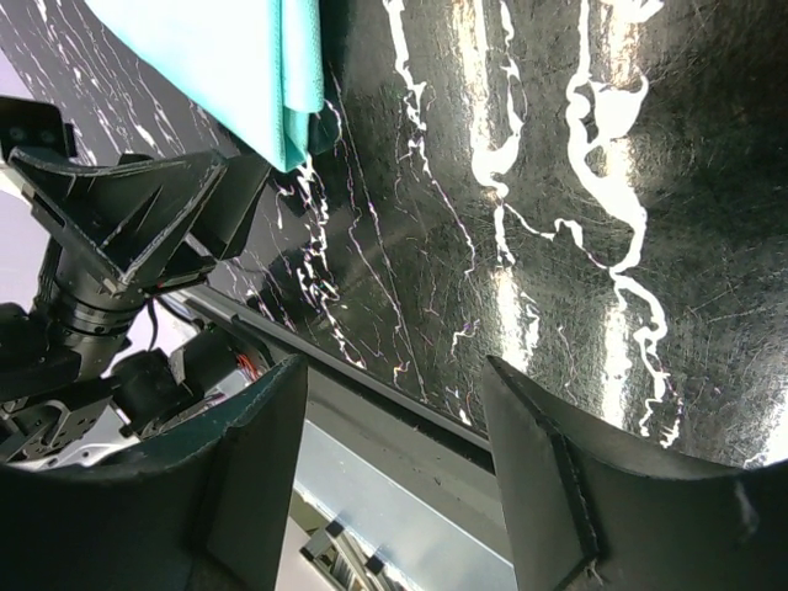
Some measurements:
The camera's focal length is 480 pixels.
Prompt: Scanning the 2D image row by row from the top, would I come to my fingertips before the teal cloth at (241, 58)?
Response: No

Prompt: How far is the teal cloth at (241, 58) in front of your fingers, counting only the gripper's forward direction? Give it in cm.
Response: Approximately 13.2 cm

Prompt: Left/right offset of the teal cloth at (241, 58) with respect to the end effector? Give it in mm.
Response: Left by 66 mm

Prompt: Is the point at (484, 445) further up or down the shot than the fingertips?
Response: Down

